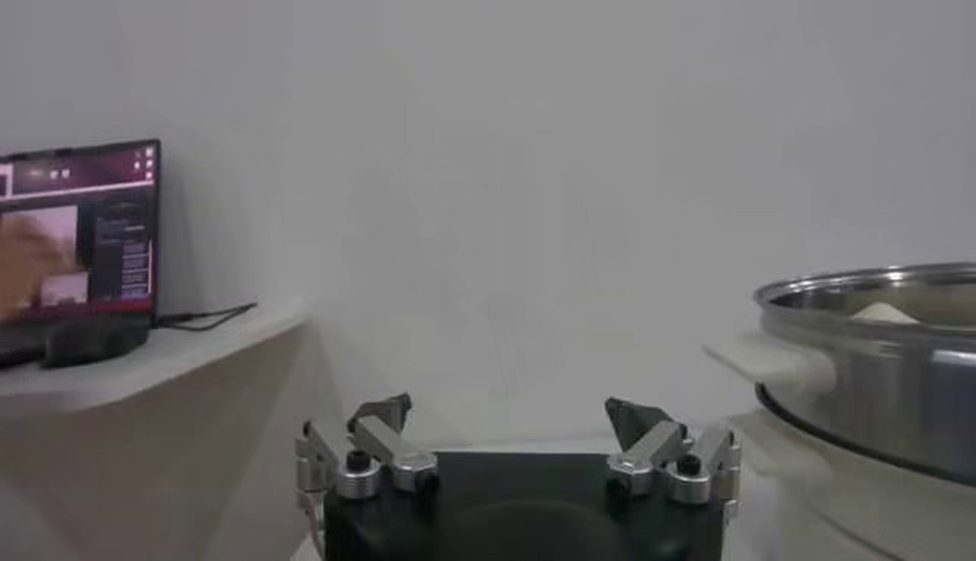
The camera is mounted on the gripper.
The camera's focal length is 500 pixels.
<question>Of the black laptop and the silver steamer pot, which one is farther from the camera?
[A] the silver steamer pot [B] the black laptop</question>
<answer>[B] the black laptop</answer>
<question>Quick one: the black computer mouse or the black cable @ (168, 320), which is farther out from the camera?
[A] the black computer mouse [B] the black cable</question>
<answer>[B] the black cable</answer>
